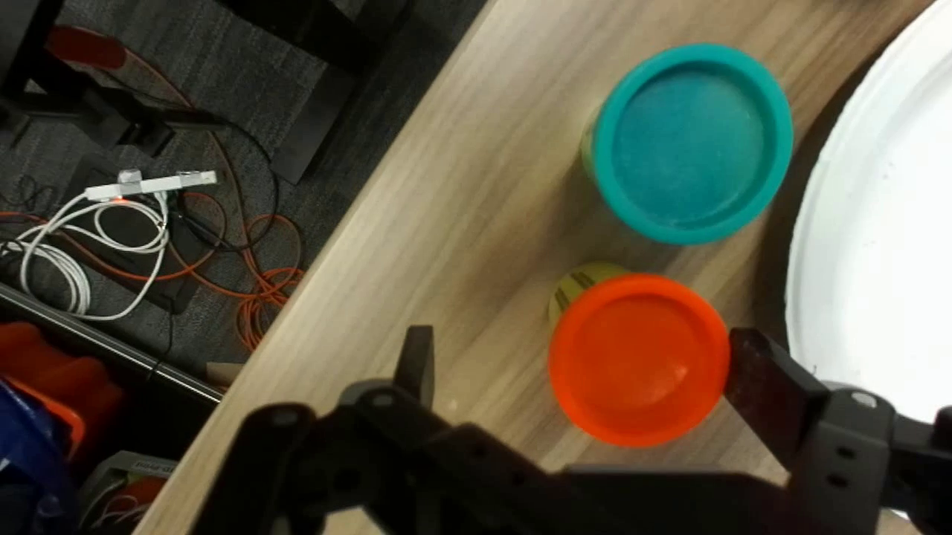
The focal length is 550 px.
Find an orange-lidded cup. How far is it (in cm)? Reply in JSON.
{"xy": [640, 361], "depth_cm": 15.8}
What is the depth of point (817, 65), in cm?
19.0
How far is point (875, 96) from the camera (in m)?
0.171
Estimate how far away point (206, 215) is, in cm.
130.1
